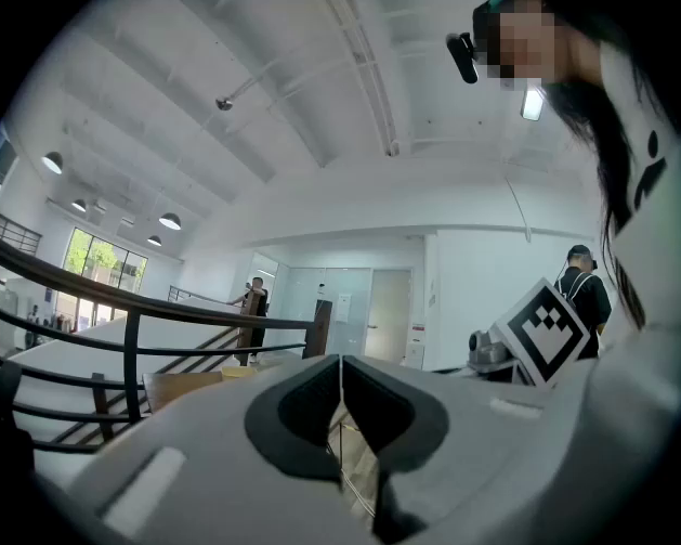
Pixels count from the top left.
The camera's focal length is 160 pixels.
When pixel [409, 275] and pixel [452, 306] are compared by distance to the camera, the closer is pixel [452, 306].
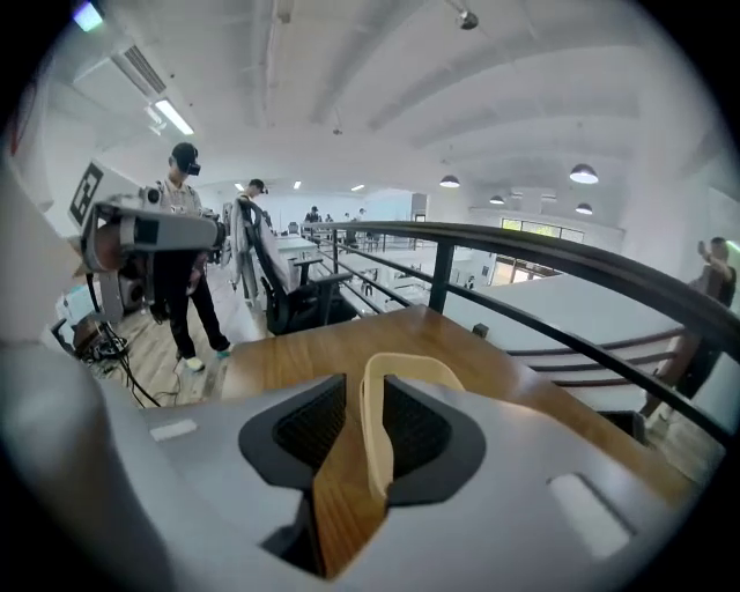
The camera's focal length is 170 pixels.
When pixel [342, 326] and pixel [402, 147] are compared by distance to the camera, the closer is pixel [342, 326].
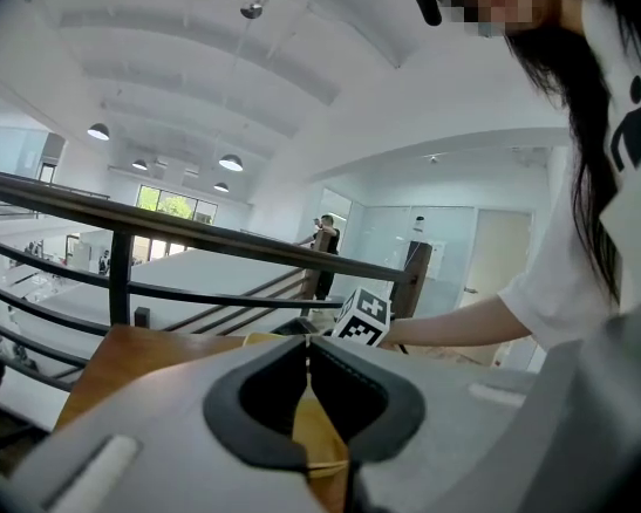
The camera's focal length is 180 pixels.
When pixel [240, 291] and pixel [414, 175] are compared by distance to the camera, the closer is pixel [240, 291].
